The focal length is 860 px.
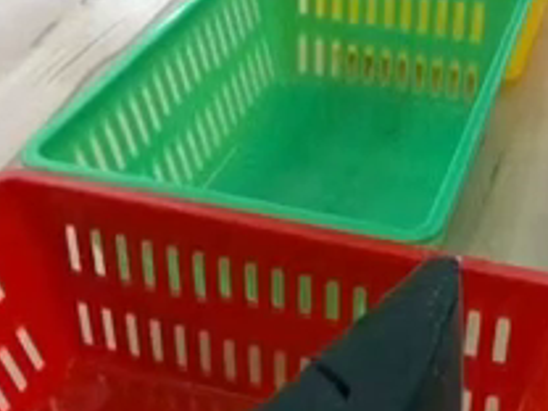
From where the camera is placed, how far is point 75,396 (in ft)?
0.919

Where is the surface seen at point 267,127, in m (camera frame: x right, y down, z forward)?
(-0.002, -0.034, 0.375)

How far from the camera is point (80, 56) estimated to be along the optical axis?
446mm

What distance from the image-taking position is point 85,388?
0.281 meters

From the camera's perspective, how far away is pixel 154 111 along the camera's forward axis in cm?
31.8

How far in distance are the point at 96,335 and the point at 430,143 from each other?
15.4 cm

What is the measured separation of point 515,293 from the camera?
20.4 centimetres

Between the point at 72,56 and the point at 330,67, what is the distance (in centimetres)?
13.5

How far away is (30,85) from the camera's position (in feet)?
1.412

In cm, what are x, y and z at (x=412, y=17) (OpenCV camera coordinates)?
(5.8, -8.0, 35.6)

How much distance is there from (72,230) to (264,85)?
151 millimetres

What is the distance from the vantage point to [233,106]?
36.5 centimetres

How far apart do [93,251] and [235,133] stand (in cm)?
12.1

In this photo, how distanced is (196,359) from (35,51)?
0.781 feet

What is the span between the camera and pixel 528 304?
0.203m

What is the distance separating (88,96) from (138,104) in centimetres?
2.6

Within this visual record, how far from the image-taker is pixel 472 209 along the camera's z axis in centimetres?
32.9

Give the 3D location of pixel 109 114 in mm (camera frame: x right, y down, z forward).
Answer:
(-51, -30, 295)
